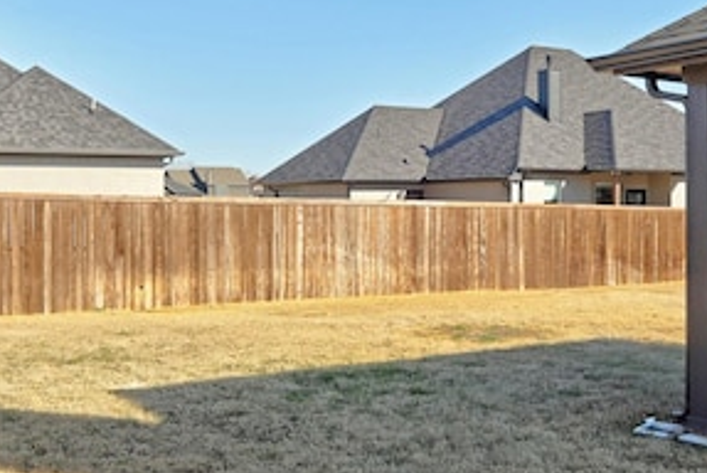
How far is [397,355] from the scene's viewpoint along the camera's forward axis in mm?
9908

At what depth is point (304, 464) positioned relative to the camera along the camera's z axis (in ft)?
18.3

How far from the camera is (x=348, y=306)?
15.3 metres

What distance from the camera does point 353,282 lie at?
16728mm

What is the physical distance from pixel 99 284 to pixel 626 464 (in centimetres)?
1082

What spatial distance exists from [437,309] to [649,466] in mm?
9531

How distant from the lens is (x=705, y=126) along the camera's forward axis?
5.86 meters

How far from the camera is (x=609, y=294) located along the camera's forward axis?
57.8 ft

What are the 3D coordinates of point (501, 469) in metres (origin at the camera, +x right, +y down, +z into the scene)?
(0.89, 1.38, 5.33)

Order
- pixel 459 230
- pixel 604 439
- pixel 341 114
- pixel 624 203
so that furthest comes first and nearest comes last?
pixel 341 114 > pixel 624 203 > pixel 459 230 > pixel 604 439

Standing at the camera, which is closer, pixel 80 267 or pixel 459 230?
pixel 80 267

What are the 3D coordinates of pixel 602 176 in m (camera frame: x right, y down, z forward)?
(7.22, -1.74, 25.54)

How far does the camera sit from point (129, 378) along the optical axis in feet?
28.6

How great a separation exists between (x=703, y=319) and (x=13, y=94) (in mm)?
17972

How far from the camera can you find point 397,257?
674 inches

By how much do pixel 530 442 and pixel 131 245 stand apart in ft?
33.1

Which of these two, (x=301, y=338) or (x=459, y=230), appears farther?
(x=459, y=230)

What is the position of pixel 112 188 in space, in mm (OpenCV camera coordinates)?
(-5295, -1072, 20472)

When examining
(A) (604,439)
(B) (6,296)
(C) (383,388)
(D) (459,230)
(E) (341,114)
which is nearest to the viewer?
(A) (604,439)

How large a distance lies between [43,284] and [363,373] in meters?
7.23

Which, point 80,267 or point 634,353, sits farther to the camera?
point 80,267

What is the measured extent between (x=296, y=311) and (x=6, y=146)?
8.40 meters

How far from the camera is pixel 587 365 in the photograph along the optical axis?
904 centimetres
